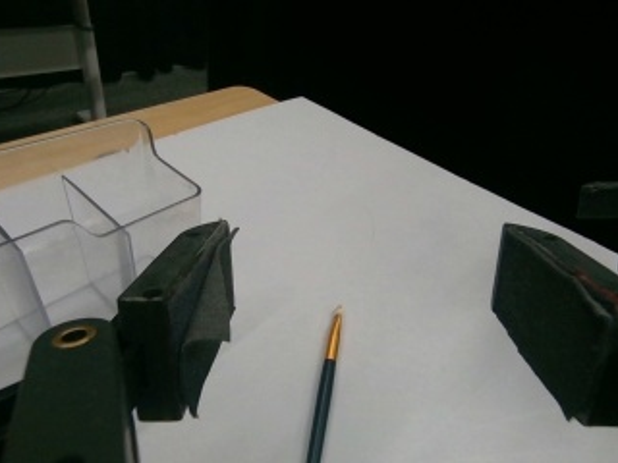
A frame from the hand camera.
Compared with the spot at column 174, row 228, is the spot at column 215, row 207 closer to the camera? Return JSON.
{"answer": false}
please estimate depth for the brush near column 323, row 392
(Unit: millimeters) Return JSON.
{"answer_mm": 230}
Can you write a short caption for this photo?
A gripper's open jaws approach a paintbrush on a white table.
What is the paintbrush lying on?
A white tabletop surface
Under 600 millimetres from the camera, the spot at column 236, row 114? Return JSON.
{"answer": true}
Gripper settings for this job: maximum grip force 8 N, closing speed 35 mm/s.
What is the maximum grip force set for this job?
8 N
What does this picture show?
A robot gripper's two dark jaws are open over a white surface with a slim paintbrush lying on it and a clear plastic organizer to the left.
